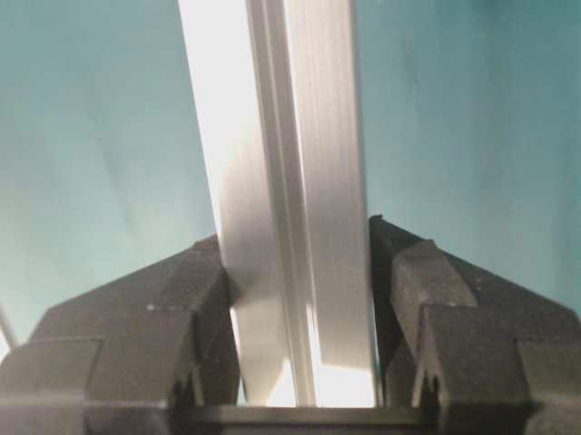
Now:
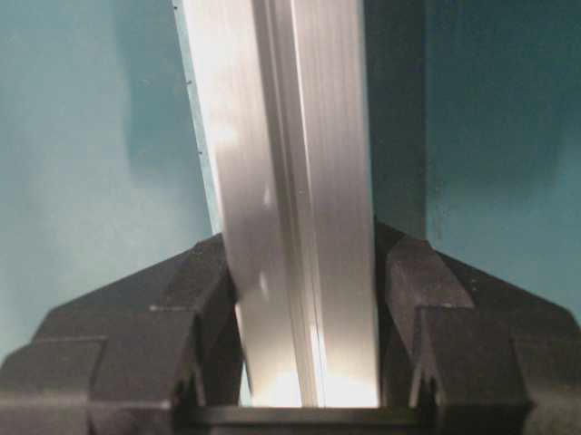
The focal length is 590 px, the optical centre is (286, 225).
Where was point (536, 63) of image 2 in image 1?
out of view
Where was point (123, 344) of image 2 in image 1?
on the gripper
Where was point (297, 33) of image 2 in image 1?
out of view
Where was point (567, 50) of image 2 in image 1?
out of view
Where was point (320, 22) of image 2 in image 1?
out of view
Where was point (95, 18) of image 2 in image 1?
out of view
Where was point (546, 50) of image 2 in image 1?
out of view
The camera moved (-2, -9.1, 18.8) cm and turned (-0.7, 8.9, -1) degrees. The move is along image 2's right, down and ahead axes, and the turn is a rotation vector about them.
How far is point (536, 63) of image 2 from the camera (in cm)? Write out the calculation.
In image 1: out of view, so can't triangulate
Depth ≈ 15.7 cm
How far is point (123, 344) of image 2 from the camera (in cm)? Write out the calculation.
In image 1: it moves with the camera, so can't triangulate
Depth ≈ 8.0 cm
